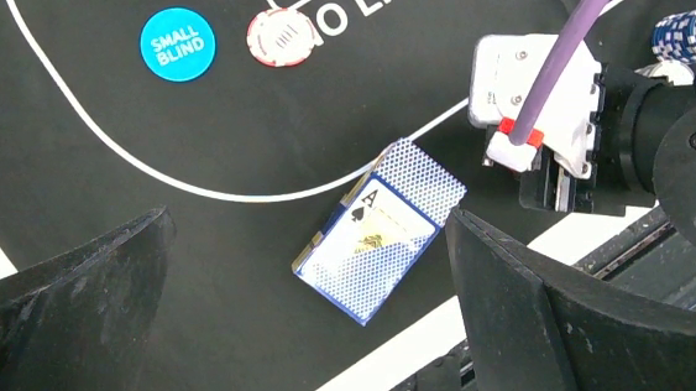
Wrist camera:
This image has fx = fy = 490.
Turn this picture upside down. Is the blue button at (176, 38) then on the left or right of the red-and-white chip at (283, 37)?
right
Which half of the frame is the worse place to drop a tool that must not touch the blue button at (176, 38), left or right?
left
